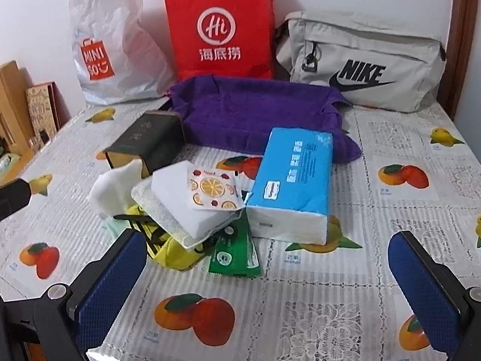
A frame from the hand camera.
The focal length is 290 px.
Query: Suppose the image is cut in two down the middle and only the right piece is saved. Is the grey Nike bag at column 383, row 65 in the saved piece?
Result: yes
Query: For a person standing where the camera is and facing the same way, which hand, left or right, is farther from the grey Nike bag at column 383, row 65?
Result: left
